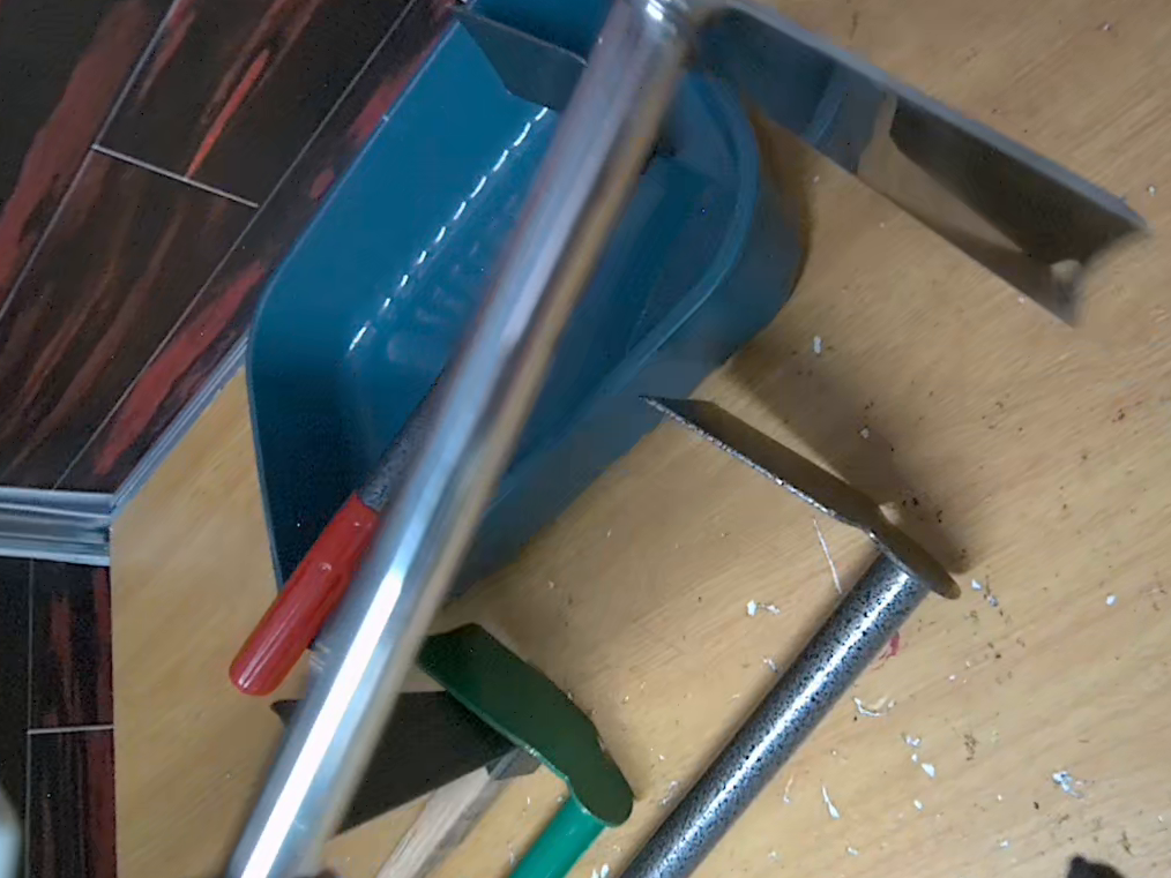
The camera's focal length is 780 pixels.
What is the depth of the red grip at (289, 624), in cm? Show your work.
True size ≈ 11.0 cm
Opposite edges: (244, 691), (370, 509)
Apparent size = √((370 - 244)² + (691 - 509)²) = 221 px
Depth = focal length · true size / apparent size = 780 · 11.0 / 221 = 38.8 cm
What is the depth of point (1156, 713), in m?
0.248
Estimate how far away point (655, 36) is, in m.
0.196
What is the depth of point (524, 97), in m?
0.445
